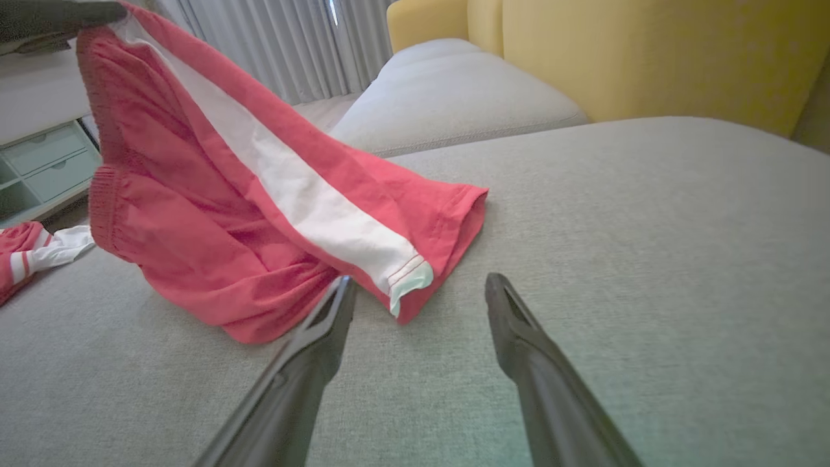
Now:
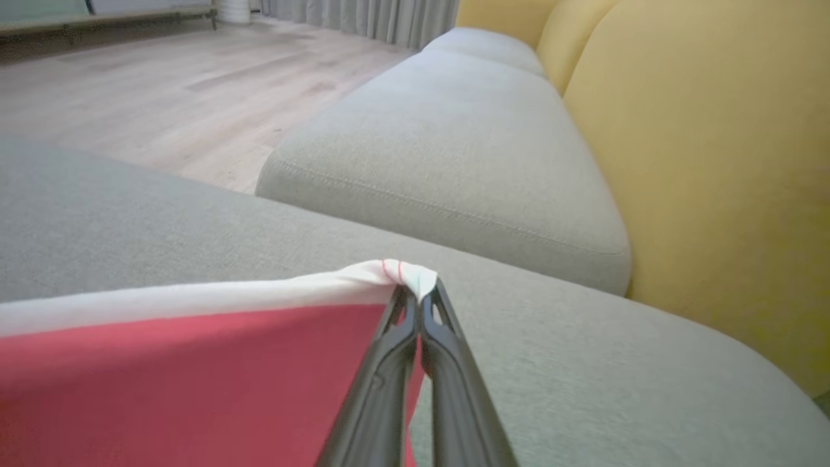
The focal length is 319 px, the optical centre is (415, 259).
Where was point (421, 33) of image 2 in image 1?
[368, 74]
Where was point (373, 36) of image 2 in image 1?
[330, 95]
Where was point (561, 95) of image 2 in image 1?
[502, 56]
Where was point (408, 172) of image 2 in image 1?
[407, 130]
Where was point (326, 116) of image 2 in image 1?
[336, 129]
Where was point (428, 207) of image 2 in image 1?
[430, 143]
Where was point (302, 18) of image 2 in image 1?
hidden
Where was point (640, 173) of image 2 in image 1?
[571, 66]
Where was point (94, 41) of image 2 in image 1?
hidden
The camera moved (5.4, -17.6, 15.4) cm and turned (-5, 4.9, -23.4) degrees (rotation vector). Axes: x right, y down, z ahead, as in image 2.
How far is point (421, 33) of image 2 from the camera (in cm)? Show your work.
Match in image 1: (368, 74)
Lens distortion: small
With the camera's turn undone = (368, 74) rotated by (5, -4.9, 23.4) degrees = (426, 25)
Shift in y = 25 - 33 = -8 px, too small to triangulate
Depth by eye ≈ 300.2 cm
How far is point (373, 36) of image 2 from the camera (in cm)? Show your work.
Match in image 1: (330, 95)
Lens distortion: small
With the camera's turn undone = (330, 95) rotated by (5, -4.9, 23.4) degrees = (380, 27)
Shift in y = 27 - 36 = -9 px, too small to triangulate
Depth by eye ≈ 308.6 cm
